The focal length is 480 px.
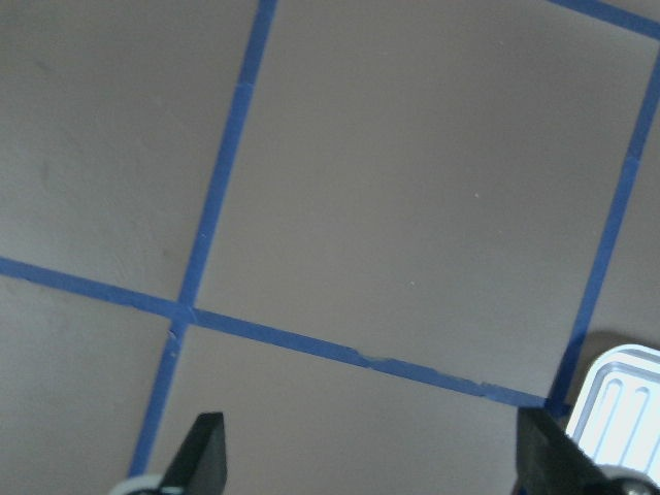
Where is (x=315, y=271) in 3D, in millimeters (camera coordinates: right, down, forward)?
(-13, 16, 285)

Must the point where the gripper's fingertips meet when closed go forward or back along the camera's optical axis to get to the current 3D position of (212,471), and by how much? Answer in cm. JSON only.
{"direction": "back", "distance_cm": 3.0}

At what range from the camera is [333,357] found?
29.0 centimetres

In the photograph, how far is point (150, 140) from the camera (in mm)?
271

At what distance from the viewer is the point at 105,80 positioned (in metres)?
0.266

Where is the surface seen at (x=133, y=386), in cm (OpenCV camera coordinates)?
(-12.1, 8.5, 28.4)

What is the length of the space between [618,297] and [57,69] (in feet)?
1.184

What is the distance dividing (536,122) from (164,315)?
0.818 feet

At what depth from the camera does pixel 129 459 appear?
288 millimetres

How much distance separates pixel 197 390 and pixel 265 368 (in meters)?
0.043

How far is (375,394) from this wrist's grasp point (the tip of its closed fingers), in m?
0.140

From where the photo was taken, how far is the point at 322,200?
0.281 meters

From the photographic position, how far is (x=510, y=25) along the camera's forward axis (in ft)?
0.914

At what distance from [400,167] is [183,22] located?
148 millimetres

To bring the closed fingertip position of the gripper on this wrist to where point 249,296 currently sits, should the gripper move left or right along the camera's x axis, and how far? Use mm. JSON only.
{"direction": "left", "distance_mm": 63}

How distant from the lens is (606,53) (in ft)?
0.932

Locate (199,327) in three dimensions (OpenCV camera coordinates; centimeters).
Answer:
(-8.1, 4.9, 28.3)

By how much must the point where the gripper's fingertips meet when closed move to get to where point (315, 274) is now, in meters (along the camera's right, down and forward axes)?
(-0.023, -0.042, 0.125)

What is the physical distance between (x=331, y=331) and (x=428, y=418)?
0.274ft

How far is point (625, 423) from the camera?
310mm

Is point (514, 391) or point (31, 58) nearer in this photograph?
point (31, 58)

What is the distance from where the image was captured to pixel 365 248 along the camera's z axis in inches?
11.25

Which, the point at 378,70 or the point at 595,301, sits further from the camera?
the point at 595,301

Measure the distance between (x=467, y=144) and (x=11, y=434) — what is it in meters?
0.322

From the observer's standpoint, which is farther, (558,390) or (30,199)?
(558,390)
